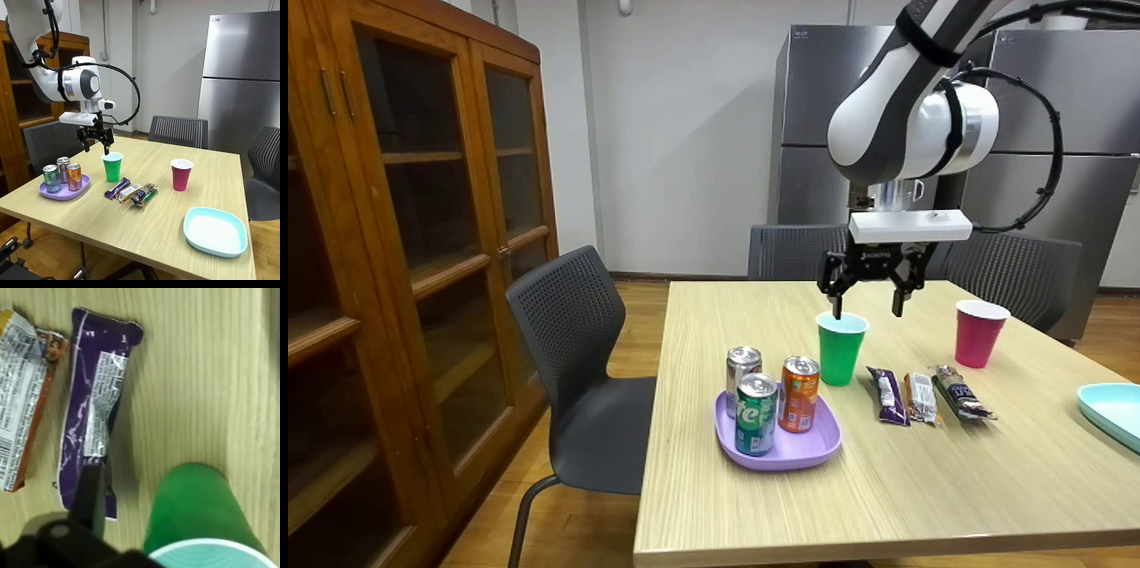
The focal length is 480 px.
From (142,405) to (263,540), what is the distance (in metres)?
0.146

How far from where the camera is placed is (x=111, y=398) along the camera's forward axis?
0.318 m

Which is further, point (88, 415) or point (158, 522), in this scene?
point (88, 415)

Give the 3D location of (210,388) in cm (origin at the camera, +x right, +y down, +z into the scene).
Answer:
(4.9, -2.7, 33.0)

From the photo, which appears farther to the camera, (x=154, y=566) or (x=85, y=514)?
(x=85, y=514)

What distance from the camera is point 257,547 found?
22.9 cm

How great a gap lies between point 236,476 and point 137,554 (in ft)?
0.875

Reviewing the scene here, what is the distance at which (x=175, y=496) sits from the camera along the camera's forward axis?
29.5 cm

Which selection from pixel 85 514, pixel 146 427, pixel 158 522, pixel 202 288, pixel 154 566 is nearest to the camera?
pixel 154 566

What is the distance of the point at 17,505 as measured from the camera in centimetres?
37.3

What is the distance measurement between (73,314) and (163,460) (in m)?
0.122

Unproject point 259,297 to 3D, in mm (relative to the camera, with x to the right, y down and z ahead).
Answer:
(76, -83, 306)

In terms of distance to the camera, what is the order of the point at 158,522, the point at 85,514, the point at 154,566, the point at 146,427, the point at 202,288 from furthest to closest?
the point at 146,427 → the point at 202,288 → the point at 158,522 → the point at 85,514 → the point at 154,566

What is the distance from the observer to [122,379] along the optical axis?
0.329 m

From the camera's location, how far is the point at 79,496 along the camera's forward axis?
0.134m

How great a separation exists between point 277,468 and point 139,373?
4.88 inches

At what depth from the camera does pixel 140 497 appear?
36.5 cm

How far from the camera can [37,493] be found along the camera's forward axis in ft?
1.207

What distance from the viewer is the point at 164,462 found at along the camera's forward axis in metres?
0.353

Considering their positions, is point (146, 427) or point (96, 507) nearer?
point (96, 507)

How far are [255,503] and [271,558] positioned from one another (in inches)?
2.05

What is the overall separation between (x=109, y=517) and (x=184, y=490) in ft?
0.256

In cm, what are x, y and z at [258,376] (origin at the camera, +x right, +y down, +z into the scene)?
(8.1, -3.5, 32.5)
